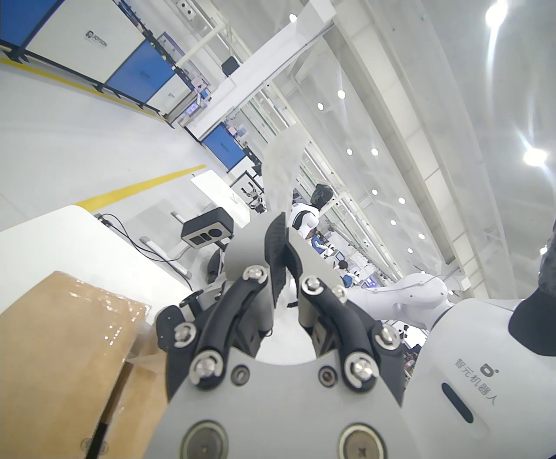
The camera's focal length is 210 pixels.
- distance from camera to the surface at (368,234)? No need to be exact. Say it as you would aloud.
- Six hundred forty-seven centimetres
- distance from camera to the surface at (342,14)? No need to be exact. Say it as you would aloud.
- Three hundred forty-three centimetres
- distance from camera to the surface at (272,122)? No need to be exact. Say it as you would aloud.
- Six hundred thirty-four centimetres
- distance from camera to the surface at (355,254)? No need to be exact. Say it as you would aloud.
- Six hundred nineteen centimetres
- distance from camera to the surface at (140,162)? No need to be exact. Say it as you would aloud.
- Two hundred forty-eight centimetres
